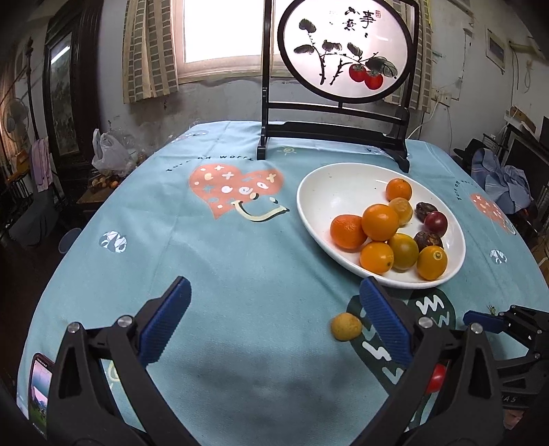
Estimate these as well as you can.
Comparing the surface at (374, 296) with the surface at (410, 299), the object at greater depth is the surface at (410, 299).
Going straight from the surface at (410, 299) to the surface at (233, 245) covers 212 mm.
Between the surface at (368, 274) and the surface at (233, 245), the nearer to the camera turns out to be the surface at (368, 274).
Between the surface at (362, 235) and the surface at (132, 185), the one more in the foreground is the surface at (362, 235).
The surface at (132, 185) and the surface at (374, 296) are 388 mm apart.
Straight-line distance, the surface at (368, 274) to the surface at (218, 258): 155 mm.
